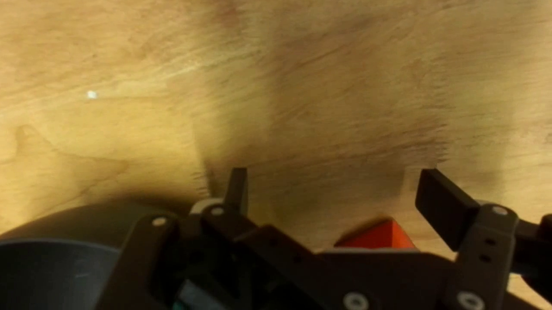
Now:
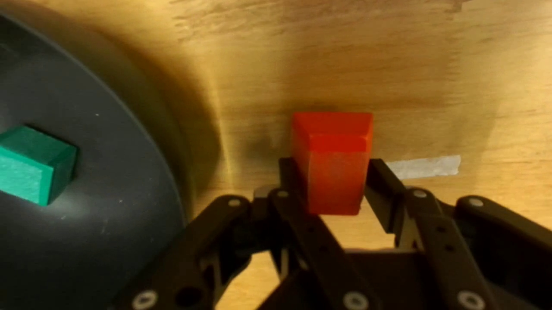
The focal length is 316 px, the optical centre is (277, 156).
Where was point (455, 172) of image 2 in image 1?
hidden
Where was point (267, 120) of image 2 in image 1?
hidden
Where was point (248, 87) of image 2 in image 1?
hidden
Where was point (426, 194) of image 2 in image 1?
on the gripper
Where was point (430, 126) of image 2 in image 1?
hidden
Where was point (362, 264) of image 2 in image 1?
on the gripper
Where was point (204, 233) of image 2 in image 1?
on the gripper
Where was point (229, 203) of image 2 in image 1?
on the gripper
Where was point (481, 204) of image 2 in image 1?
on the gripper
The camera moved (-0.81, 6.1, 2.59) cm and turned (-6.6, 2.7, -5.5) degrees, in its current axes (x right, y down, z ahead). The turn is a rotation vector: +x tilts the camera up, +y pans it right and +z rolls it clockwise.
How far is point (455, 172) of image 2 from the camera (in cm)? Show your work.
Same point in image 1: hidden, so can't triangulate
Estimated depth ≈ 17.8 cm
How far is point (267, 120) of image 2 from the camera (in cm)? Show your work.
Same point in image 1: hidden, so can't triangulate
Estimated depth ≈ 17.4 cm
